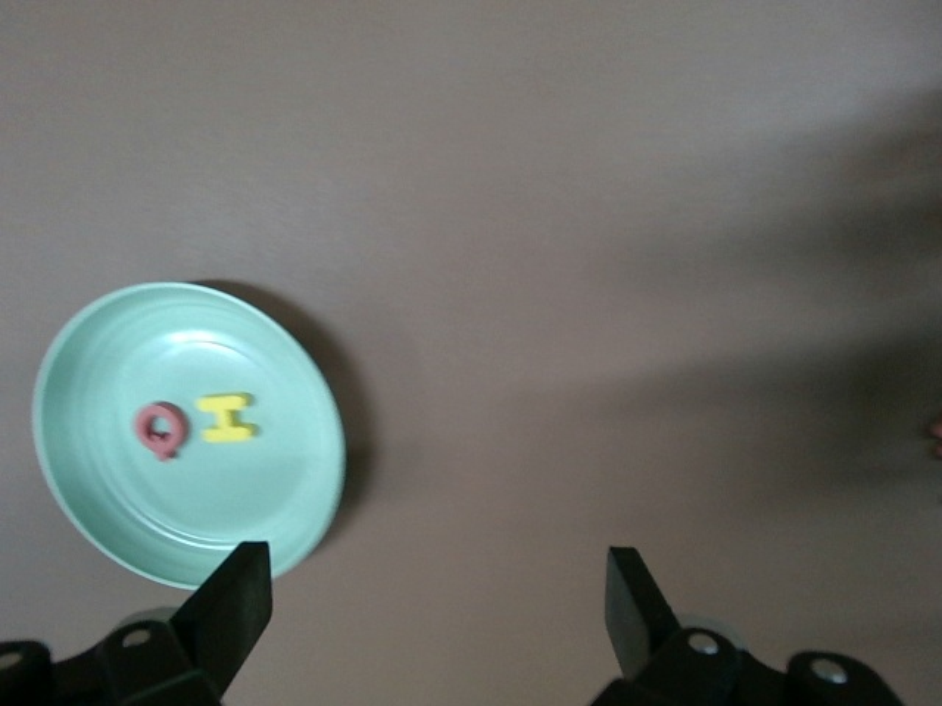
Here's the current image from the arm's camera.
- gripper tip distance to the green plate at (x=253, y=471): 0.25 metres
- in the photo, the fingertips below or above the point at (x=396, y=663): above
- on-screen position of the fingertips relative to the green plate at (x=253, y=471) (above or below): below
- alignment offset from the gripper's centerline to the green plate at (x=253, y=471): left 0.13 metres; down 0.03 metres
